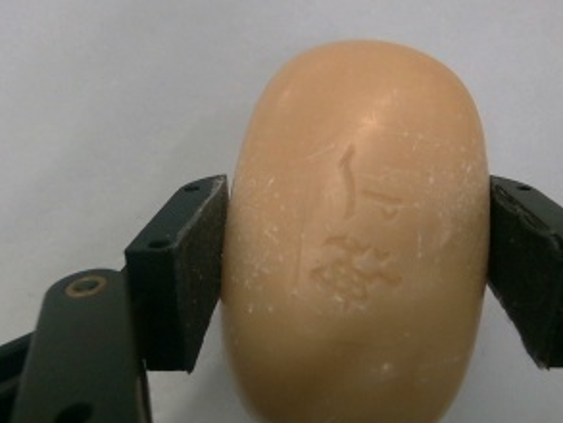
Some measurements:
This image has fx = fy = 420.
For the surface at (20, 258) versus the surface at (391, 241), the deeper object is the surface at (20, 258).
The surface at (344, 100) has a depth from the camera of 3.4 inches.
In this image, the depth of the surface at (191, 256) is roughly 3.2 inches.
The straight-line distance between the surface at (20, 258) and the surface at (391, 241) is 4.7 inches.
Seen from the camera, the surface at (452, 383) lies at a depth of 3.3 inches.
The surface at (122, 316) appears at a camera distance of 2.6 inches.
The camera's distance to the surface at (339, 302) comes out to 3.1 inches.
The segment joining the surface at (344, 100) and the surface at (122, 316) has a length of 2.3 inches.
